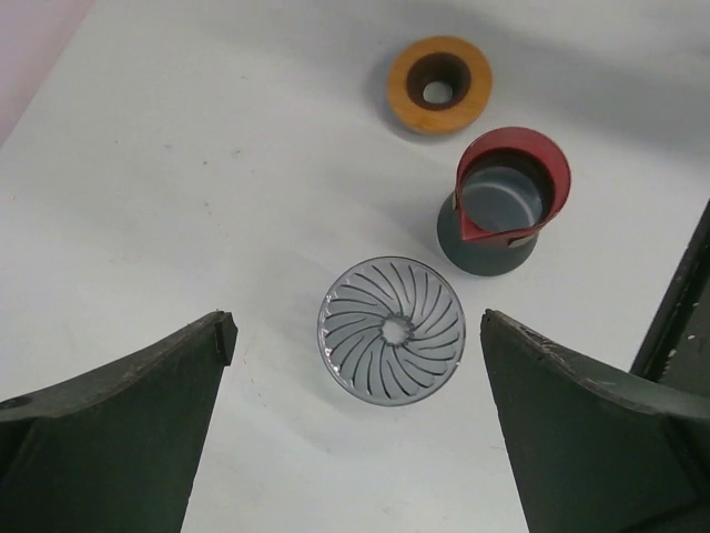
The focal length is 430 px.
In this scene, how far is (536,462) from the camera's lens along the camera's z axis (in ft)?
0.345

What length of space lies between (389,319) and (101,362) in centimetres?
29.9

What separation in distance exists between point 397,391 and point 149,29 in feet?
1.625

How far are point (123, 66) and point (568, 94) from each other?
0.487 m

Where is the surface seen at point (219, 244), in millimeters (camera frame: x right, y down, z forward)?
(-143, -25, 442)

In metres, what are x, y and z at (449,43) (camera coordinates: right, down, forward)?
(0.088, -0.219, 0.418)

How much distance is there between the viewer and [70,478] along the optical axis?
0.225 ft

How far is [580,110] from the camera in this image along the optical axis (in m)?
0.410

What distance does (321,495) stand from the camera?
0.385m

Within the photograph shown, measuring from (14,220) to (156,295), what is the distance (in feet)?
0.664

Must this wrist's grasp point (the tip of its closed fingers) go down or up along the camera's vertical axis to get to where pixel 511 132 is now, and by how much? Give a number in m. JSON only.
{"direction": "up", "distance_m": 0.109}

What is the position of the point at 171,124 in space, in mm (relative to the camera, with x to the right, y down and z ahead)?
(-207, -160, 475)

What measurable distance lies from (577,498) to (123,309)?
1.508ft

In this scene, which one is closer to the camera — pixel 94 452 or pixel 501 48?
pixel 94 452

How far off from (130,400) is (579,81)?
467 millimetres

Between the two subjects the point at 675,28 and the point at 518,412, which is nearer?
the point at 518,412

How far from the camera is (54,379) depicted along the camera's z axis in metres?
0.443

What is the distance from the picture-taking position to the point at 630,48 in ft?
1.356

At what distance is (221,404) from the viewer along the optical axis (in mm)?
412

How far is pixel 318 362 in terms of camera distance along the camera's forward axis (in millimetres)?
406

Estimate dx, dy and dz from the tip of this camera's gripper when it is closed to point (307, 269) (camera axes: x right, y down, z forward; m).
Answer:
(-0.048, -0.018, 0.274)

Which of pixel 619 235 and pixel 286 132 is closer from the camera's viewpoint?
pixel 619 235

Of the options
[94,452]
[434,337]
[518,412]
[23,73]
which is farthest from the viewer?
[23,73]

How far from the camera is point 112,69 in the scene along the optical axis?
49.9 cm

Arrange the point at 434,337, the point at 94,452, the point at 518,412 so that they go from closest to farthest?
1. the point at 94,452
2. the point at 518,412
3. the point at 434,337

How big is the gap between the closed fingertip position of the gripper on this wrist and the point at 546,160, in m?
0.214

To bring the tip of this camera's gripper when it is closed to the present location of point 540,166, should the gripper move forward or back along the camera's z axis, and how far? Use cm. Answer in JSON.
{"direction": "forward", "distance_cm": 15.3}
